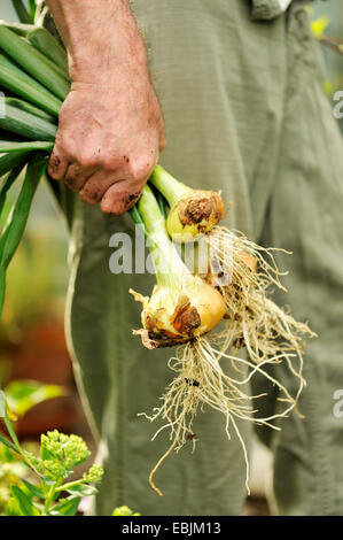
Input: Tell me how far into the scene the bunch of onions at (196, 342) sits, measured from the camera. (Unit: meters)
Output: 0.760 m
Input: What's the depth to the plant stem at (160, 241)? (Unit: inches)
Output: 30.0 in
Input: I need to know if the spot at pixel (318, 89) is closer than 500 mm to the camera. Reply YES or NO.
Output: NO
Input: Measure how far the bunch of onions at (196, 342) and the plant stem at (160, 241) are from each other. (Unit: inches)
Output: 3.4 in
